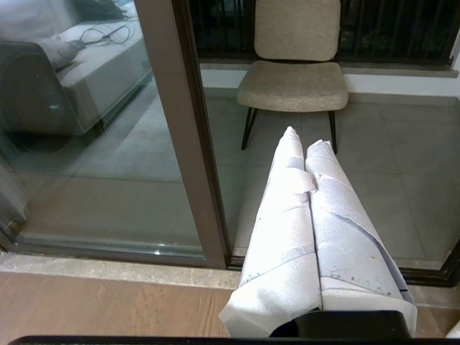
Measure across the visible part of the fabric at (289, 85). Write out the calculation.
True size ~ 62.0 cm
Edge pixels: (239, 85), (346, 87)
Apparent size = sqrt((346 - 239)**2 + (87 - 85)**2) = 107 px
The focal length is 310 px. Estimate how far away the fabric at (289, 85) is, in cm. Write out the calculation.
Depth = focal length * true size / apparent size = 310 * 62.0 / 107 = 179.6 cm
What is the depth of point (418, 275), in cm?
129.1
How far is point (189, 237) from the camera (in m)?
1.230
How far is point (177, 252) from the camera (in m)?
1.290
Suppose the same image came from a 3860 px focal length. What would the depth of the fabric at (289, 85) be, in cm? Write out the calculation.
Depth = focal length * true size / apparent size = 3860 * 62.0 / 107 = 2236.6 cm
